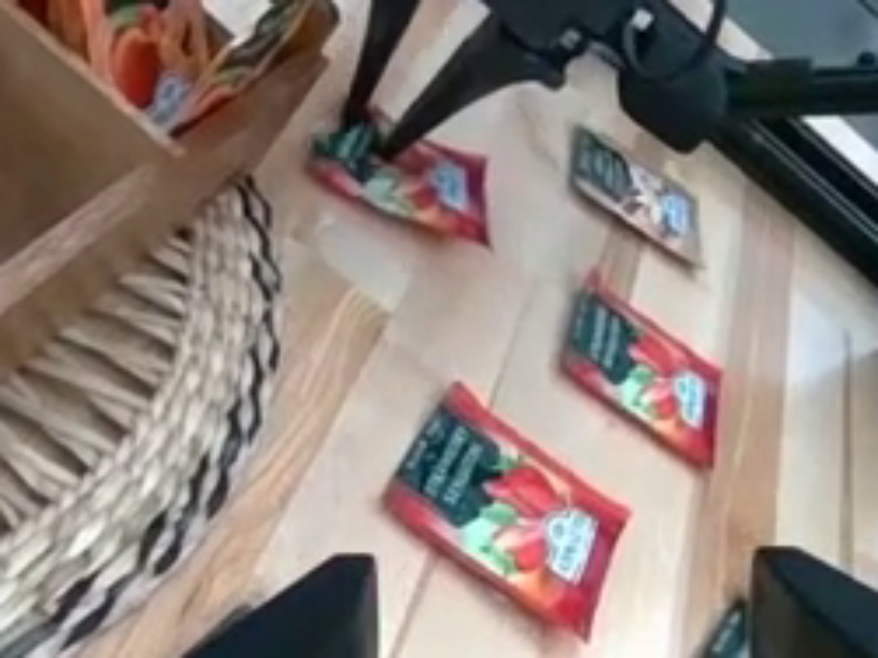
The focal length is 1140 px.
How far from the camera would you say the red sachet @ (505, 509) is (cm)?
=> 35.9 centimetres from the camera.
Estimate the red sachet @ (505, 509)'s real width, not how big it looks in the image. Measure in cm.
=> Something like 7.5 centimetres.
